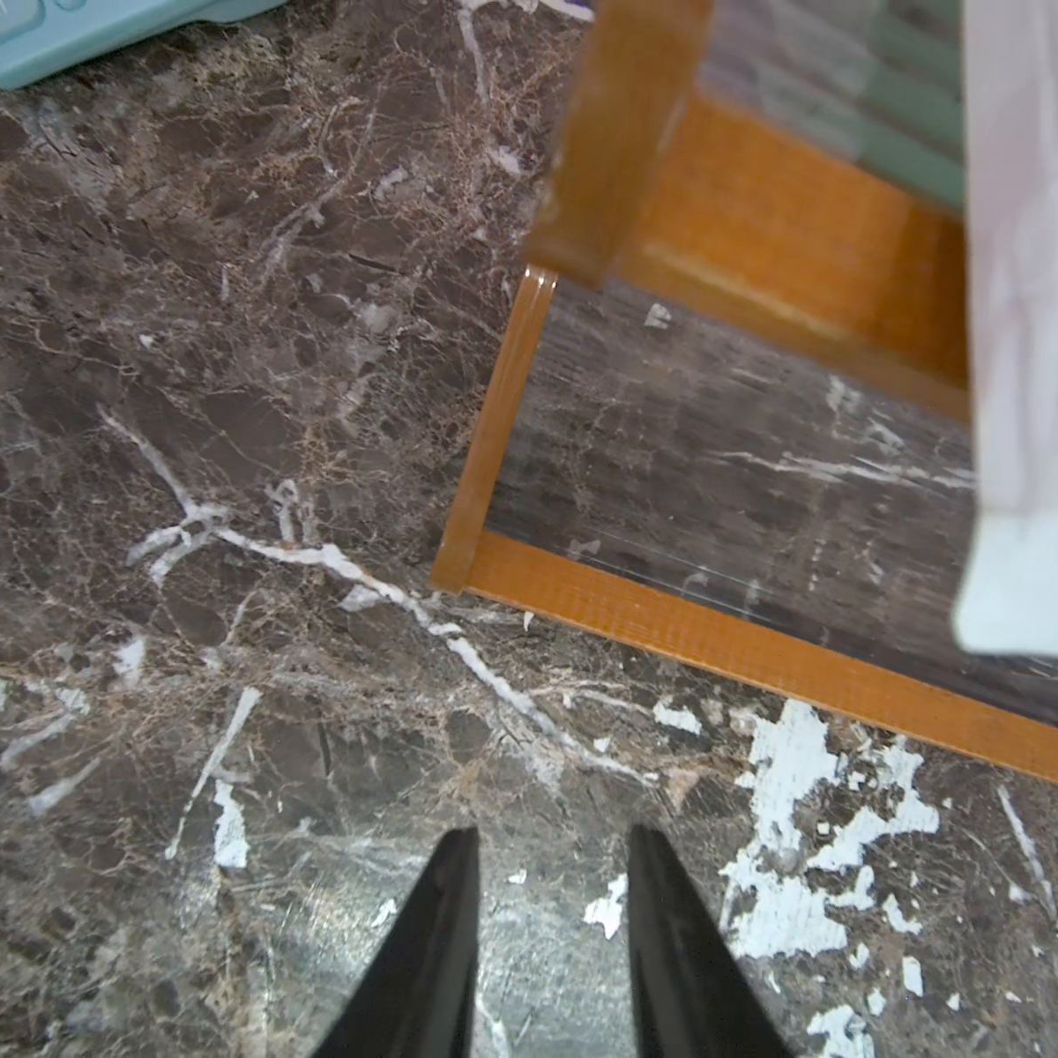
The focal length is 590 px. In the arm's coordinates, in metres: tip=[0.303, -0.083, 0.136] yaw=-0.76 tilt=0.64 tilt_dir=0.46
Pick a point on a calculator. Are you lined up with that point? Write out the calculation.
Calculator: pixel (18, 41)
Spot straight below the gripper: (469, 720)
Offset right in the image ≈ -0.149 m
Offset up in the image ≈ 0.206 m
Image right, in the arm's axes = (cos(yaw), sin(yaw)) = (cos(-0.76), sin(-0.76)) = (0.725, -0.689)
Image up, in the arm's axes = (-sin(yaw), cos(yaw)) = (0.689, 0.725)
Move = offset right × image right + offset up × image up = -0.149 × (0.725, -0.689) + 0.206 × (0.689, 0.725) = (0.034, 0.252) m
Target = tip + move = (0.303, -0.083) + (0.034, 0.252) = (0.337, 0.169) m
Length of the move = √(0.034² + 0.252²) = 0.254 m
Lined up (within 0.02 m)? 0.254 ≥ 0.02, so no
